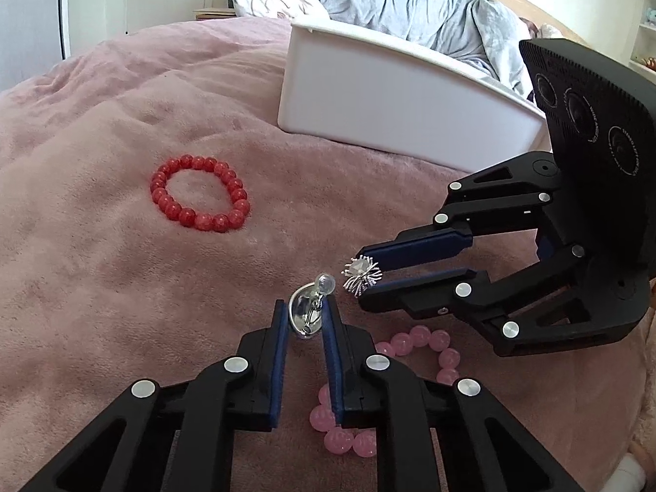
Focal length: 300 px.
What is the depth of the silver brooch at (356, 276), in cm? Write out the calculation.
Real span ≈ 2.0 cm
Edges: (343, 286), (376, 263)
Apparent span = √((376 - 343)² + (286 - 263)²) = 40 px
Depth = focal length · real span / apparent span = 300 · 2.0 / 40 = 15.0 cm
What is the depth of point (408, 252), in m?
0.145
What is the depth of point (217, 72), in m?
0.323
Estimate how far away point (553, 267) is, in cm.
9.3
